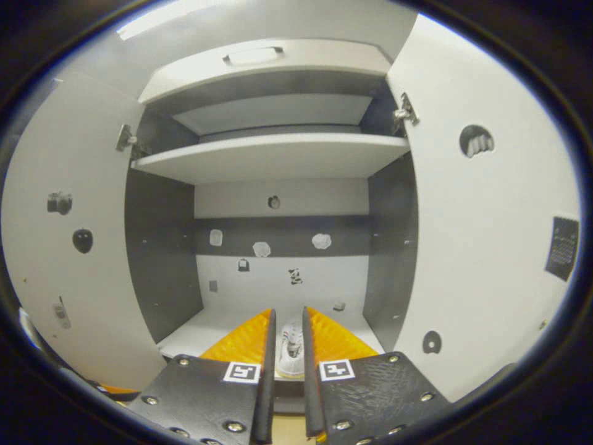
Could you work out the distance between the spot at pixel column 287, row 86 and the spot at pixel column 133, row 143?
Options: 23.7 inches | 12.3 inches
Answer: 12.3 inches
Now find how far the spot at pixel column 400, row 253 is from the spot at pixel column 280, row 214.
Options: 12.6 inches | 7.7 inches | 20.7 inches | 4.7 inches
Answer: 12.6 inches
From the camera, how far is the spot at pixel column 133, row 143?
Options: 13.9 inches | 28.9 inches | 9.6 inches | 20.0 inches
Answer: 9.6 inches
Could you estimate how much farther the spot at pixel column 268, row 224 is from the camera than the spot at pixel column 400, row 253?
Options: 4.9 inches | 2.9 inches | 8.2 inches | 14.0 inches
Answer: 8.2 inches
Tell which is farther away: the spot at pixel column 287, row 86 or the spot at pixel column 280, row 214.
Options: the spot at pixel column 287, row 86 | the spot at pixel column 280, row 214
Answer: the spot at pixel column 280, row 214
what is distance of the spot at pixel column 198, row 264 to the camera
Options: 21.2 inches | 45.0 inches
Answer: 21.2 inches
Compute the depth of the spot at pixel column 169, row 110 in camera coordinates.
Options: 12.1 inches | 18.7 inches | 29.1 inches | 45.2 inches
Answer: 12.1 inches
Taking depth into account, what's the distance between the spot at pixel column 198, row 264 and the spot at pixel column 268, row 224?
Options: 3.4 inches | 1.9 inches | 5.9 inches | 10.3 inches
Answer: 10.3 inches
